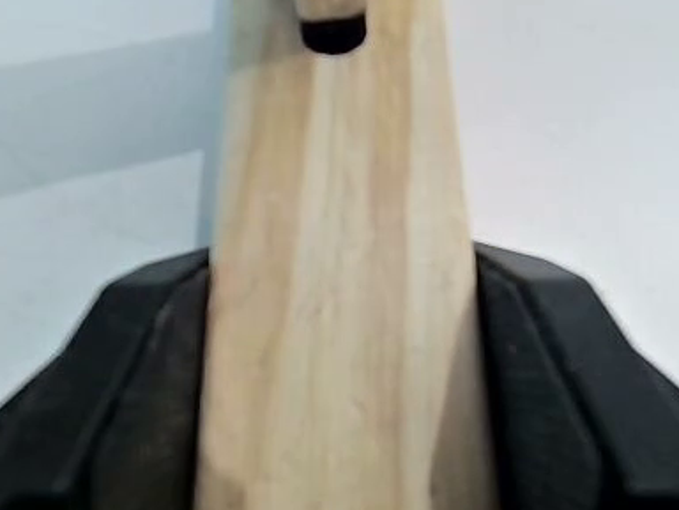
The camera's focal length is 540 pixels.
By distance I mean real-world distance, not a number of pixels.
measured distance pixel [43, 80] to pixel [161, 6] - 3.0 cm.
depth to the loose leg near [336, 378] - 7.7 cm.
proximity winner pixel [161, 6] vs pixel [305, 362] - Pixel [305, 362].
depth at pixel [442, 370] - 7.8 cm.
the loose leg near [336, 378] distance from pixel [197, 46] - 7.9 cm.
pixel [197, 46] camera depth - 11.4 cm.
